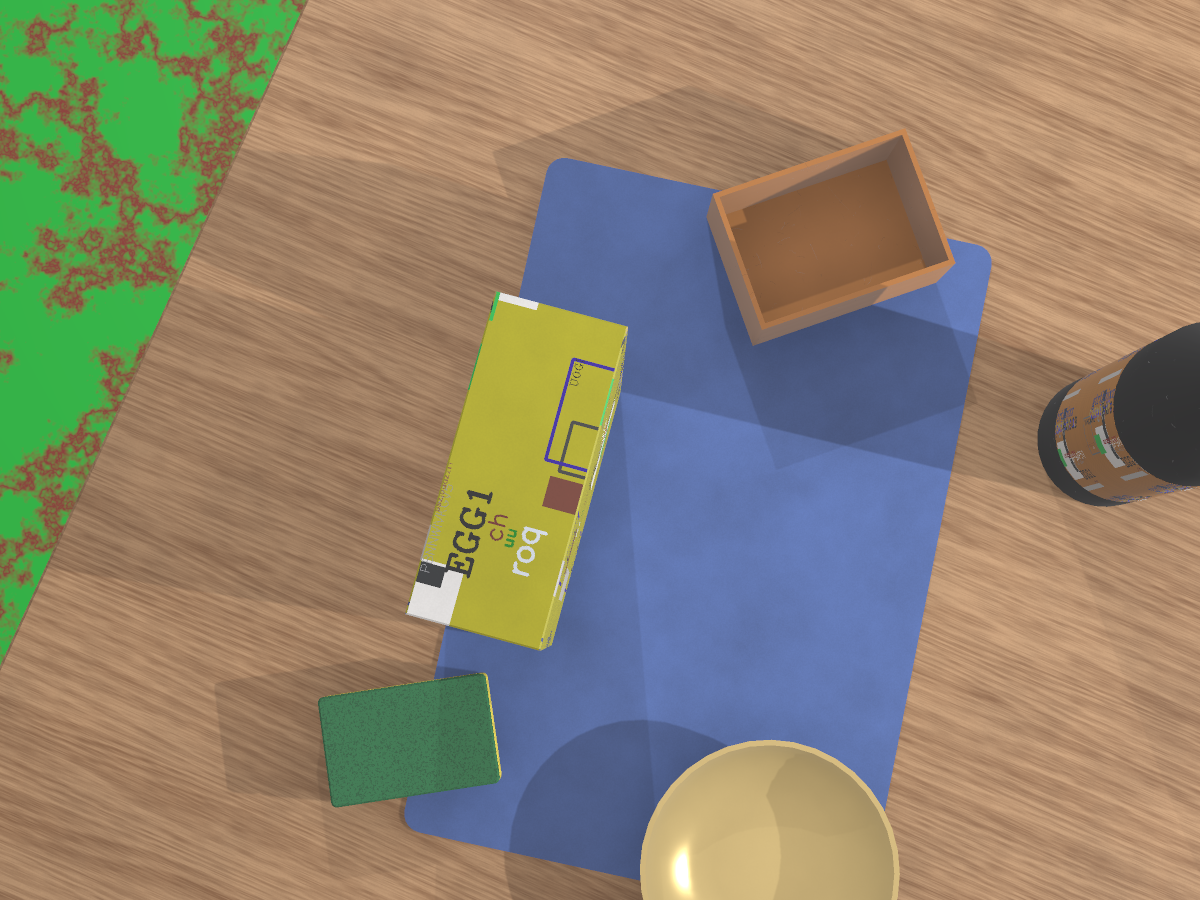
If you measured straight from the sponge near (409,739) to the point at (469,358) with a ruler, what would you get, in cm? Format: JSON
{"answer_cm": 22.0}
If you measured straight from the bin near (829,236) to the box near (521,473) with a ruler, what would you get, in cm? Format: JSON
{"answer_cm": 32.1}
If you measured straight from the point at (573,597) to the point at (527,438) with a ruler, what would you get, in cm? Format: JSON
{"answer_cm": 23.6}
